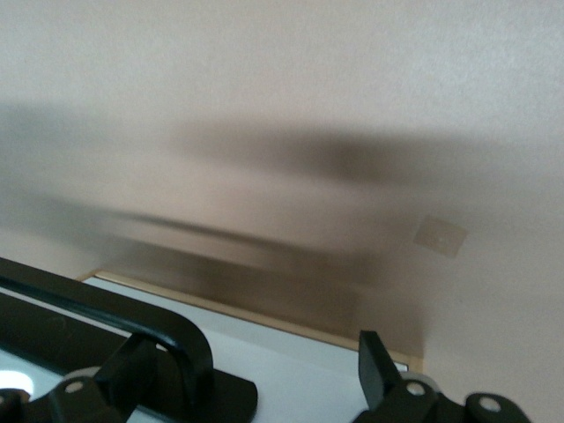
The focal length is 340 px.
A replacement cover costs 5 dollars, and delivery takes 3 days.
Input: From the camera, how far is point (326, 138)?
Output: 241 millimeters
Input: Tell which is farther away: the handle near (166, 331) or the spot near (300, 388).
Output: the spot near (300, 388)
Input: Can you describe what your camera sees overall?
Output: A plain, pale wall with soft, blurry shadows fills most of the view. Below it is a white surface with a light wood-coloured edge and a black, curved bar at the left. Dark jointed parts, probably of your gripper, show along the bottom.
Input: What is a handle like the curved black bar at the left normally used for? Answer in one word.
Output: Gripping
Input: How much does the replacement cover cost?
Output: The replacement cover costs 5 dollars.
Input: Is the separation between point (281, 293) and the camera under 700 millimeters?
Output: yes
Input: Give me the range from the camera to point (103, 63).
Output: 292 millimeters
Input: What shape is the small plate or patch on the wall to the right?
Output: It is roughly square.
